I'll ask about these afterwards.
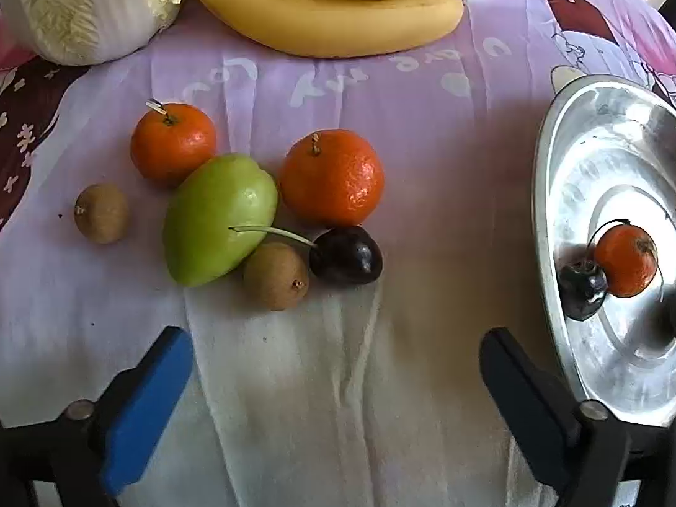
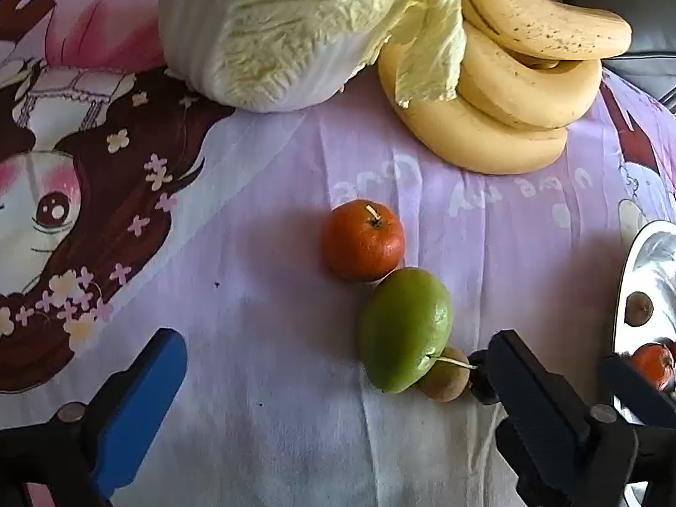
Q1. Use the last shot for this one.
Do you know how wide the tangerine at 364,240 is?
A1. 0.038 m

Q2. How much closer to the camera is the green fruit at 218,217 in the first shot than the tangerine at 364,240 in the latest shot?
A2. 0.032 m

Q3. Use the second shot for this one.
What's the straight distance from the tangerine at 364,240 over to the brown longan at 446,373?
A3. 0.069 m

